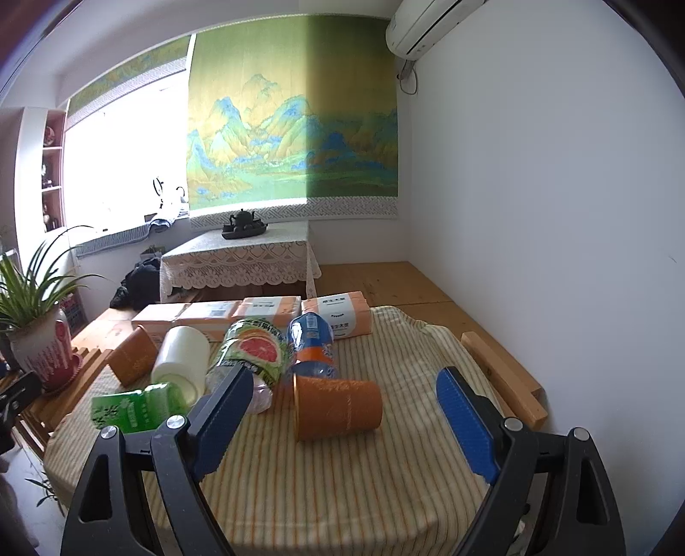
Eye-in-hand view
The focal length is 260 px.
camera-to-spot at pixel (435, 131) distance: 121.8 cm
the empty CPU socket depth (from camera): no empty CPU socket visible
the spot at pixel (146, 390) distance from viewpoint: 21.4 cm
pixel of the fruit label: (253, 355)
